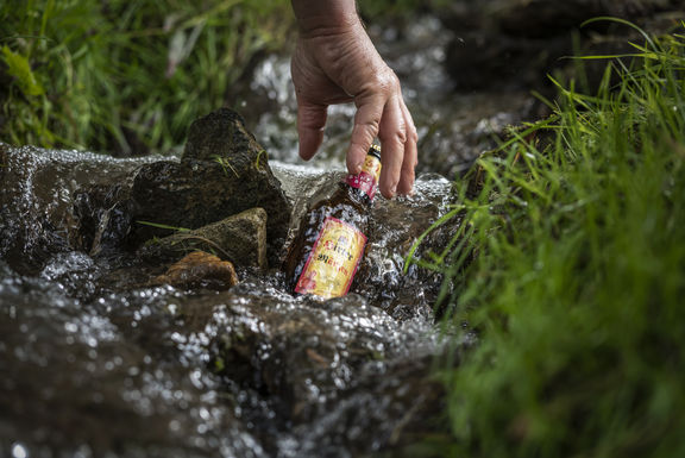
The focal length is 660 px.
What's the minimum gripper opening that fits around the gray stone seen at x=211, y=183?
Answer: approximately 20.0 cm
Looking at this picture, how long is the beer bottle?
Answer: approximately 21.2 cm
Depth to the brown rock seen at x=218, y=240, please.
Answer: approximately 87.6 cm
